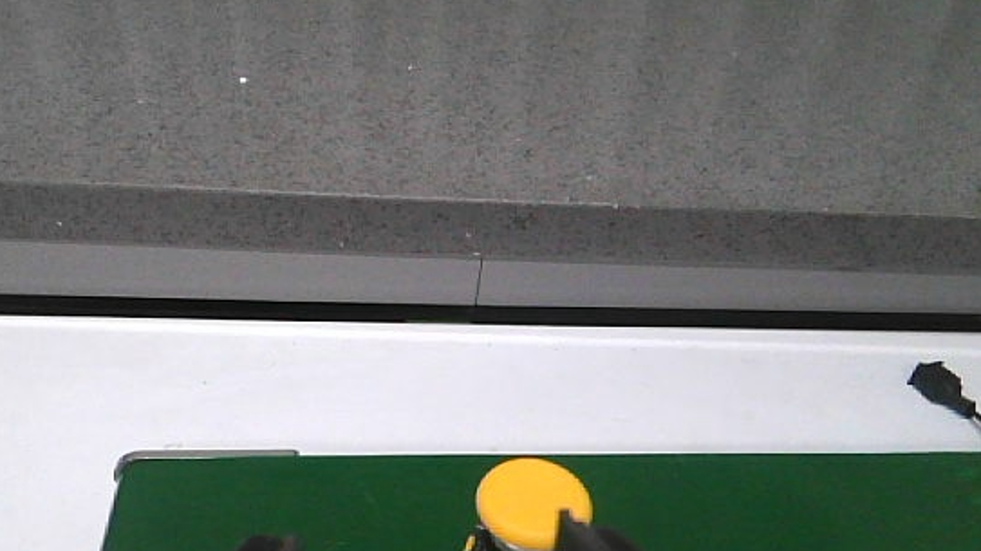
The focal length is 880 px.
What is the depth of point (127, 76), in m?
0.624
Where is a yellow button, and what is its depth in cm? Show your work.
Location: (528, 532)
Endpoints: (493, 537), (568, 471)
Apparent size = sqrt((568 - 493)**2 + (537 - 471)**2) = 100 px
Actual size ~ 3.5 cm
Distance = focal length * actual size / apparent size = 880 * 3.5 / 100 = 30.8 cm
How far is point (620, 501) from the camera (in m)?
0.395
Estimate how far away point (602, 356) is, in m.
0.577
